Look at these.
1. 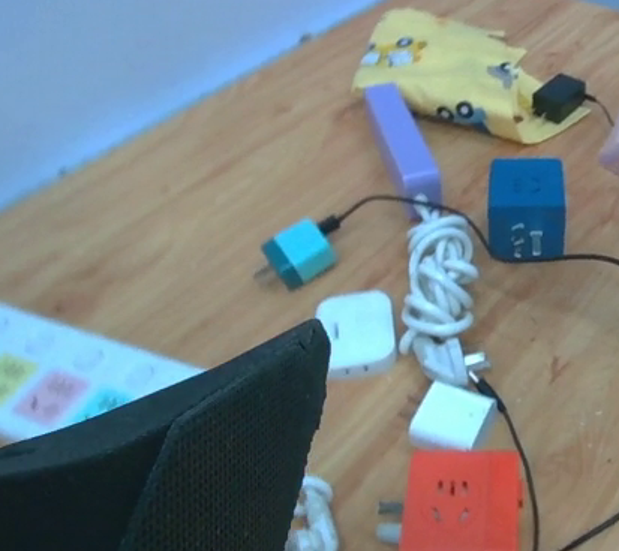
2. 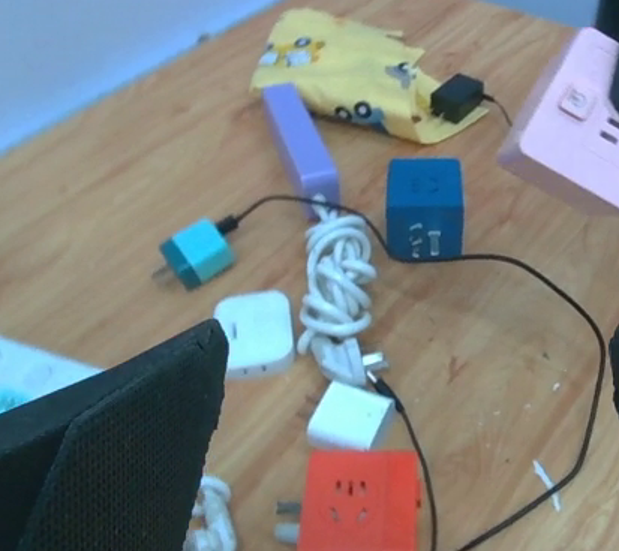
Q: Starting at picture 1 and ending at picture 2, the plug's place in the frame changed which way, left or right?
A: Left
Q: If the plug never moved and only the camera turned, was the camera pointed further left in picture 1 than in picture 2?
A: Yes
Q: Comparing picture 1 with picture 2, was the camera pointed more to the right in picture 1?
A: No
